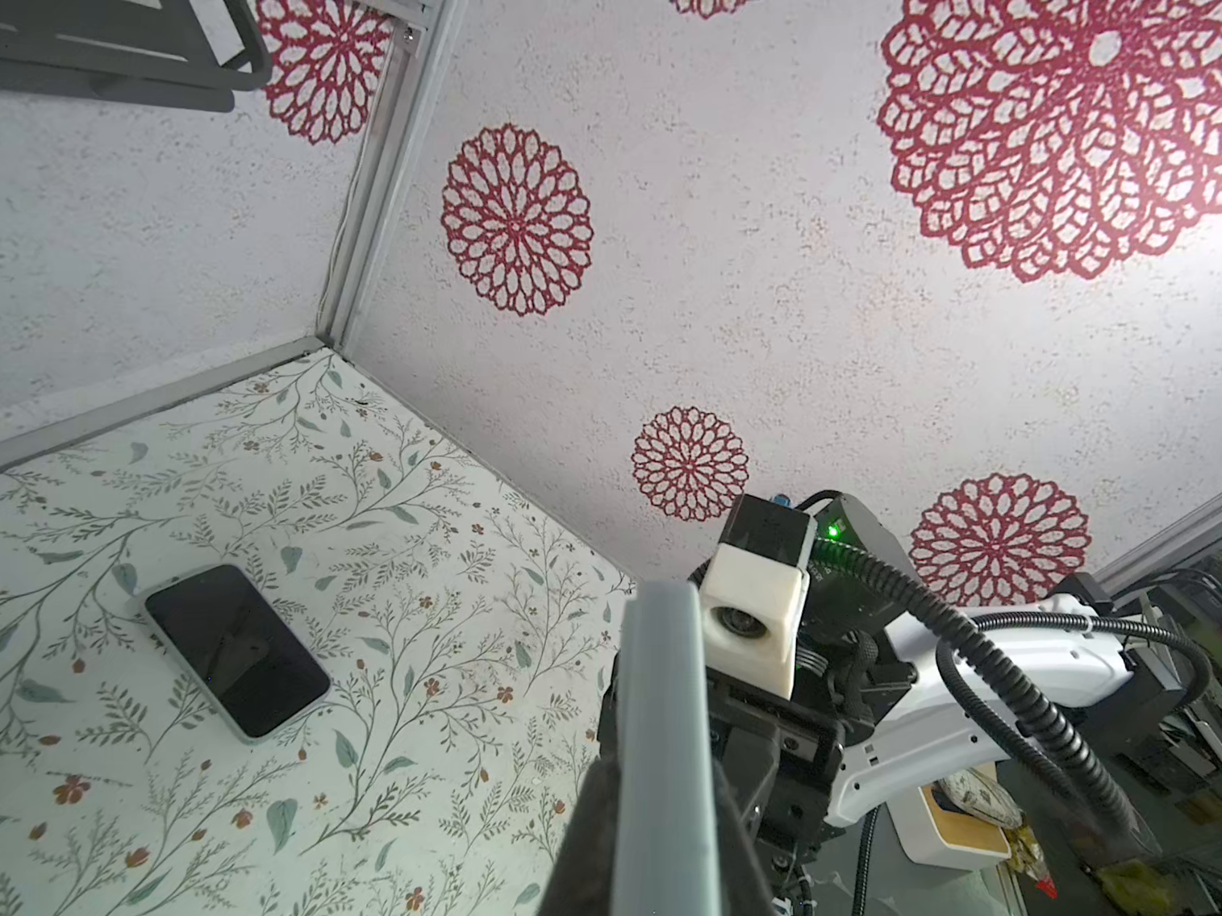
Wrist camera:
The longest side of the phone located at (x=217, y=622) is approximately 6 in.
